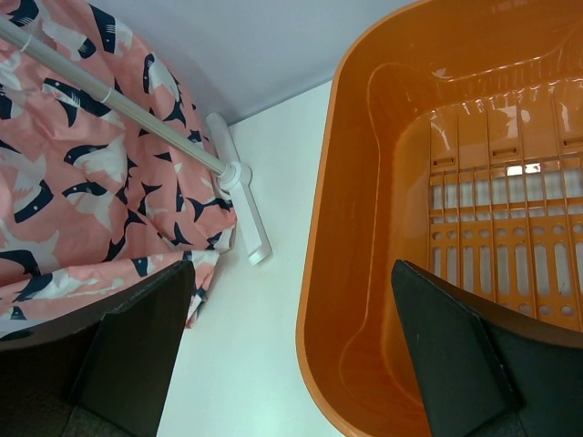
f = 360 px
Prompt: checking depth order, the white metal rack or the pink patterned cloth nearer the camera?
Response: the pink patterned cloth

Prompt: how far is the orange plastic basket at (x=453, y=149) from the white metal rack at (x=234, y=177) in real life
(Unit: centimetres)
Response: 35 cm

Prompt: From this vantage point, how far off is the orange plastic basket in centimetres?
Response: 42 cm

